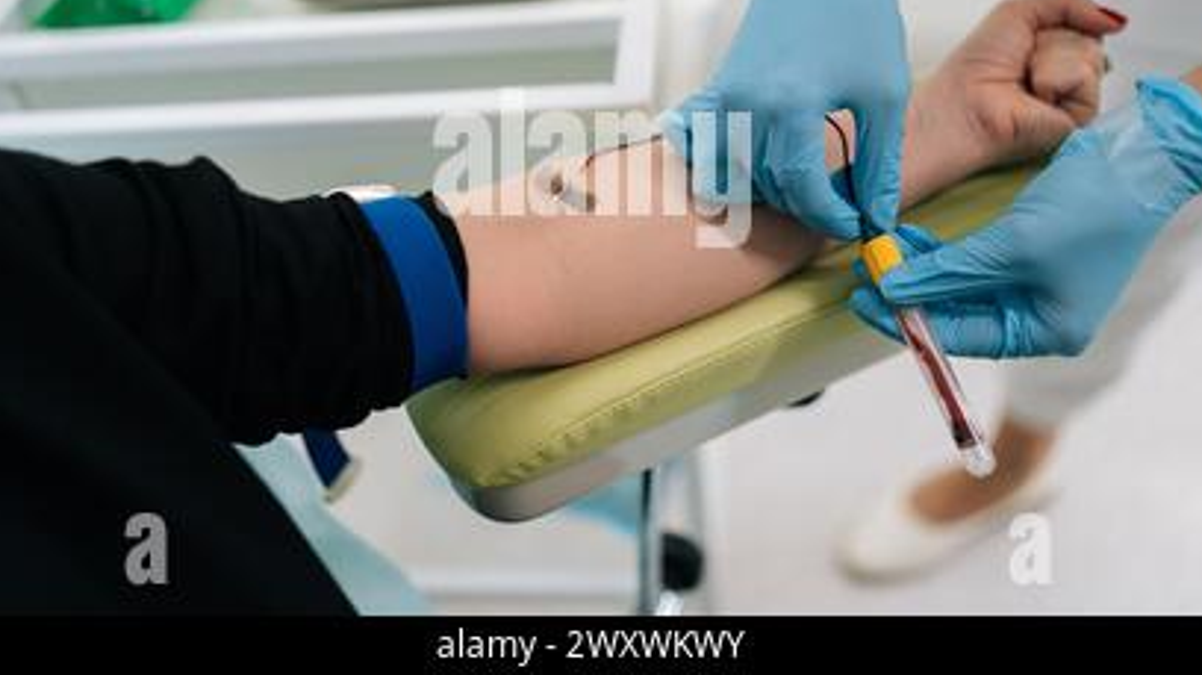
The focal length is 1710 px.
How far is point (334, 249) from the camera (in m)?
0.764
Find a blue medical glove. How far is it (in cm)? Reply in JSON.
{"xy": [808, 78], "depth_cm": 80.1}
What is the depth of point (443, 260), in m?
0.782
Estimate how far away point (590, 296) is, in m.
0.787
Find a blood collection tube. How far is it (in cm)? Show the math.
Location: (932, 364)
Edges: (873, 240), (985, 476)
Size in pixels = sqrt((985 - 873)^2 + (476 - 240)^2) = 261 px
True size: about 11.5 cm
Distance = focal length * true size / size in pixels = 1710 * 11.5 / 261 = 75.3 cm
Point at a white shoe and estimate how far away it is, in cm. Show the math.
Location: (923, 537)
Edges: (838, 561), (1056, 490)
Size in pixels = sqrt((1056 - 838)^2 + (561 - 490)^2) = 229 px
True size: about 17.8 cm
Distance = focal length * true size / size in pixels = 1710 * 17.8 / 229 = 132.9 cm
